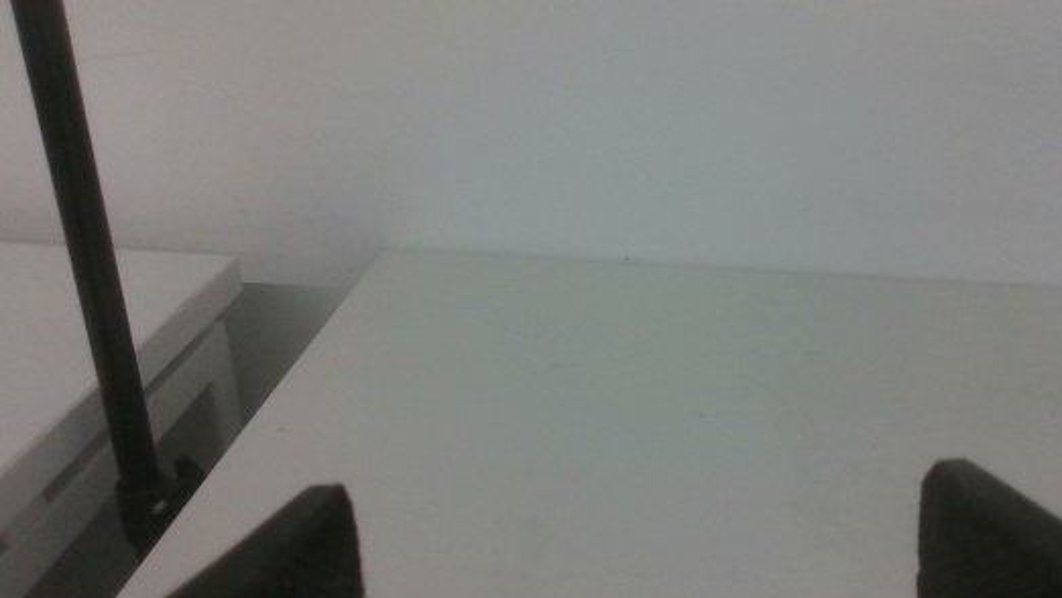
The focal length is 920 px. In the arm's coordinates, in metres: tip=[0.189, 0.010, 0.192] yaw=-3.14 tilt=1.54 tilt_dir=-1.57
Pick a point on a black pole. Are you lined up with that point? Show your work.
Black pole: at (80, 241)
Going straight down, the gripper lands: below the image
Gap right in the image ≈ -0.255 m
Gap up in the image ≈ 0.318 m
Image right, in the arm's axes = (cos(yaw), sin(yaw)) = (cos(-3.14), sin(-3.14)) = (-1.000, -0.002)
Image up, in the arm's axes = (-sin(yaw), cos(yaw)) = (0.002, -1.000)
Move = gap right * image right + gap up * image up = -0.255 * (-1.000, -0.002) + 0.318 * (0.002, -1.000) = (0.256, -0.317) m
Target = tip + move = (0.189, 0.010) + (0.256, -0.317) = (0.445, -0.307) m
Distance to move = sqrt(0.256^2 + (-0.317)^2) = 0.407 m
Lined up (within 0.02 m)? 0.407 >= 0.02, so no
